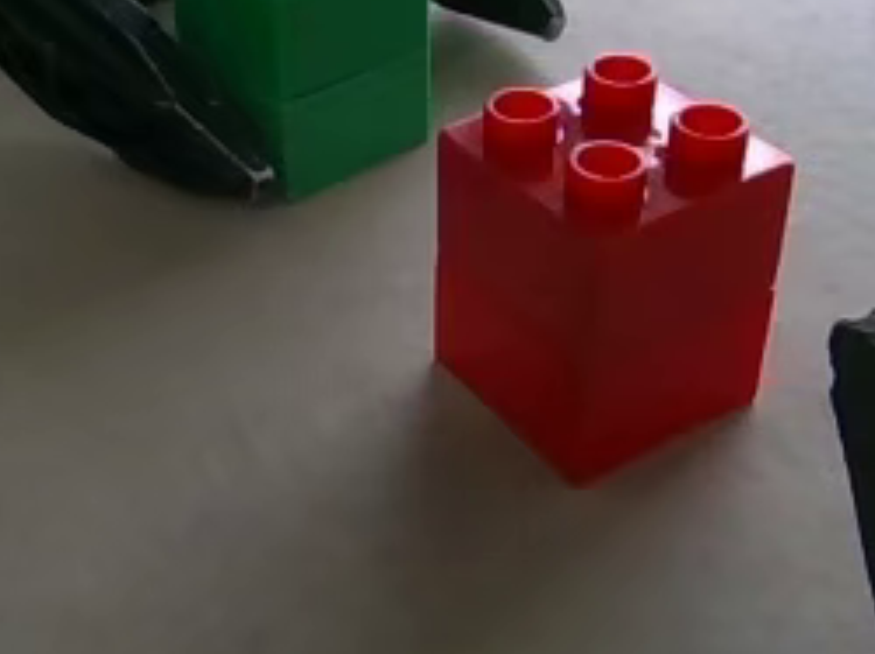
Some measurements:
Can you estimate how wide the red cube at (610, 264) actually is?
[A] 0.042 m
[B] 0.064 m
A
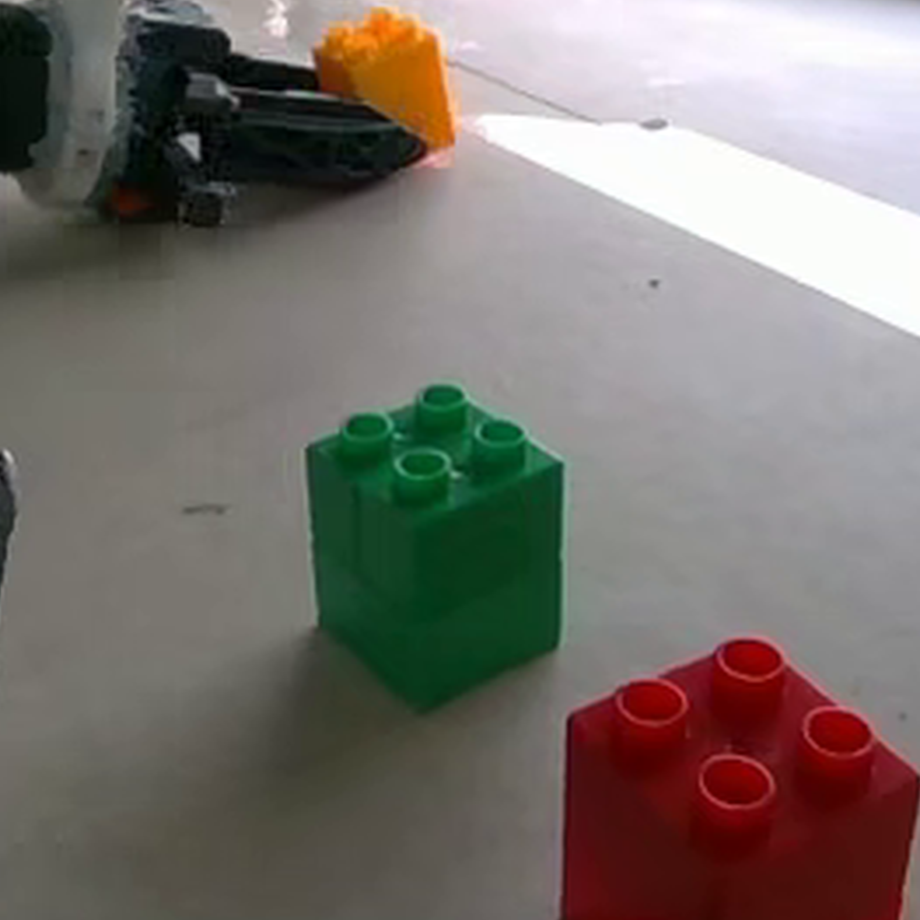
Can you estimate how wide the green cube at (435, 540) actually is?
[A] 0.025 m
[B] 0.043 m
B
